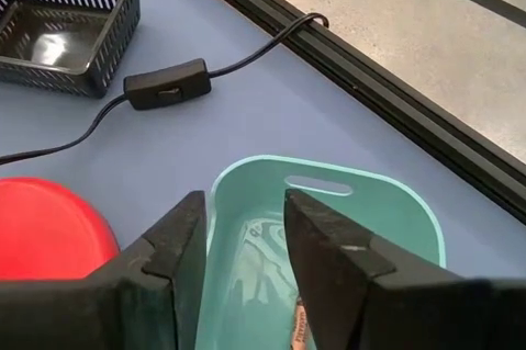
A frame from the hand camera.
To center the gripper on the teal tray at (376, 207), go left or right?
Right.

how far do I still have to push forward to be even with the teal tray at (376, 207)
Around 0.066 m.

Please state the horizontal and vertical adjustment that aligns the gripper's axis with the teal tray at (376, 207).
0.074 m to the right, 0.035 m down.

